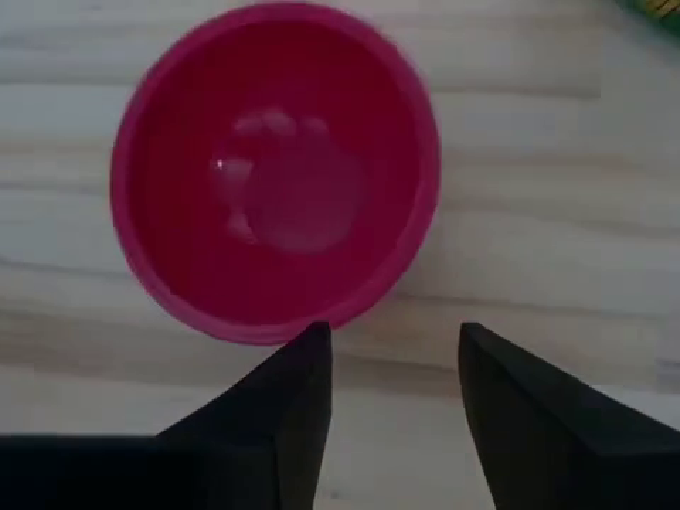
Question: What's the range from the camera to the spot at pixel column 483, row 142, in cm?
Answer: 20.0

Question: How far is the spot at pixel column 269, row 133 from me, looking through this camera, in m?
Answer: 0.198

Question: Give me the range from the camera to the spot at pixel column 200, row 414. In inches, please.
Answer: 2.5

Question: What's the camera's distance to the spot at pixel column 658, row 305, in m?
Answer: 0.179

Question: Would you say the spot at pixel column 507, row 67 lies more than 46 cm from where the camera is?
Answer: no

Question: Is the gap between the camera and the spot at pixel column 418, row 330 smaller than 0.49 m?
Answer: yes

